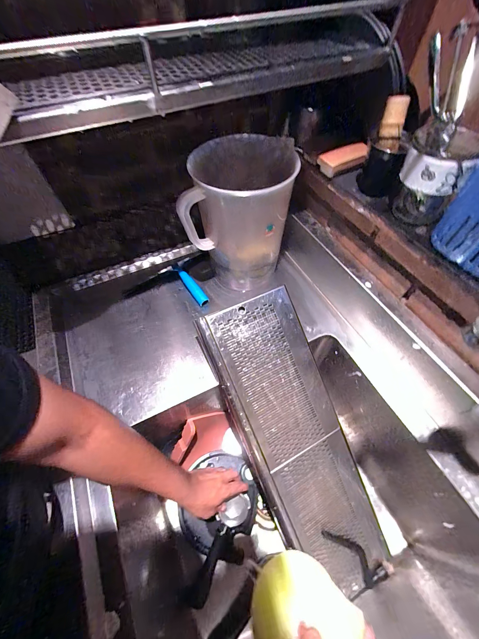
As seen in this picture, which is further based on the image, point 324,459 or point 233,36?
point 324,459

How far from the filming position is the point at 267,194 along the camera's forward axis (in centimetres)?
42.4

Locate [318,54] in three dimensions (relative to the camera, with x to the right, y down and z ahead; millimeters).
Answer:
(96, -321, 315)

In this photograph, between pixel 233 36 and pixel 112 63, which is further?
pixel 112 63

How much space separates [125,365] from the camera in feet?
1.784

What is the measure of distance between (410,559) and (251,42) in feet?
3.041

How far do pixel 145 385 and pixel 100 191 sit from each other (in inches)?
16.75

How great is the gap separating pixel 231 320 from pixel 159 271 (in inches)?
10.97

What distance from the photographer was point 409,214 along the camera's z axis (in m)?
0.397

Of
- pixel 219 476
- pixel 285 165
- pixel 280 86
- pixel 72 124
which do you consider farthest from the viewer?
pixel 285 165

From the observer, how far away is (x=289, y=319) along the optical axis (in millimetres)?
533

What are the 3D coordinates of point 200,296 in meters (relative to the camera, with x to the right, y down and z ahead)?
(-0.089, -0.052, 0.602)

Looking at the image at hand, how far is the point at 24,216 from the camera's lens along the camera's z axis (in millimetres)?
522

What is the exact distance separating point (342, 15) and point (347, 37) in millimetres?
33

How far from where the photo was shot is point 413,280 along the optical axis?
1.464ft

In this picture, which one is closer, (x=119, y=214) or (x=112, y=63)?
(x=112, y=63)

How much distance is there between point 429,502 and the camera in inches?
21.84

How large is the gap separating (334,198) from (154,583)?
86.3 cm

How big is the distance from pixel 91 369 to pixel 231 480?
36.4 centimetres

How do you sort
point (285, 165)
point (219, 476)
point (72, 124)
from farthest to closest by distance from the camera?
point (285, 165) → point (219, 476) → point (72, 124)

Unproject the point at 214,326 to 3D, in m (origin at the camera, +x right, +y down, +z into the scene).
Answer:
(-0.047, 0.014, 0.495)

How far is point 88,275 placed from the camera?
650mm

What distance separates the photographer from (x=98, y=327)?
596 mm
